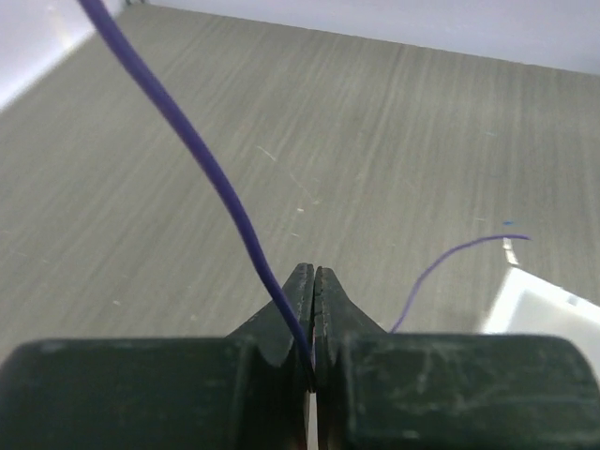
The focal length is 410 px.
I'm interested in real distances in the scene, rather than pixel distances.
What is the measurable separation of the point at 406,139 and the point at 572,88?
215 mm

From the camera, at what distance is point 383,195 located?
367 millimetres

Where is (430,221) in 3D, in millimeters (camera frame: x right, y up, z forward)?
(114, 3, 347)

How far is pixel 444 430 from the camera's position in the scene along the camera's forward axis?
0.03m

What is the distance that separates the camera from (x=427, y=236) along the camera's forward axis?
1.107 ft

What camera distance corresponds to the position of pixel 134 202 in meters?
0.38

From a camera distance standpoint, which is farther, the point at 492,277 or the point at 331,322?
the point at 492,277

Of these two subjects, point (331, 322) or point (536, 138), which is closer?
point (331, 322)

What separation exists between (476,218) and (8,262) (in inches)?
15.72

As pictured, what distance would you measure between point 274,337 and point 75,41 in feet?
2.05

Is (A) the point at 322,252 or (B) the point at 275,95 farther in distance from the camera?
(B) the point at 275,95

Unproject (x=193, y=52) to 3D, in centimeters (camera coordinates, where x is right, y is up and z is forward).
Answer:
(-13.6, 22.1, 52.4)

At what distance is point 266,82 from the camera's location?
47.8 centimetres

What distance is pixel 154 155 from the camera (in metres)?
0.41

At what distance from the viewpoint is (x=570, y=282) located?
30.4 centimetres

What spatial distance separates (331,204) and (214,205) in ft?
0.35

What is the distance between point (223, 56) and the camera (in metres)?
0.51
